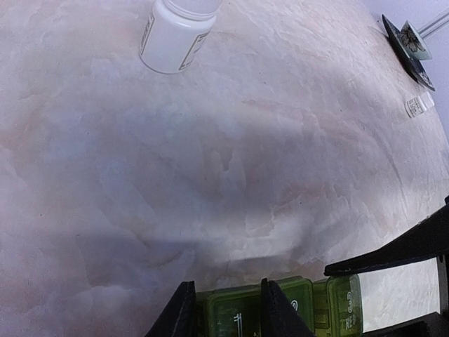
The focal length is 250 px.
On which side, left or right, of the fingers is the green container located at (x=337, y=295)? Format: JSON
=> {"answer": "right"}
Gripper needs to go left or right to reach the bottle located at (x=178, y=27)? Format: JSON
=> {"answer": "left"}
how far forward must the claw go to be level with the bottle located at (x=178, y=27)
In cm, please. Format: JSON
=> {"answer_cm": 5.9}
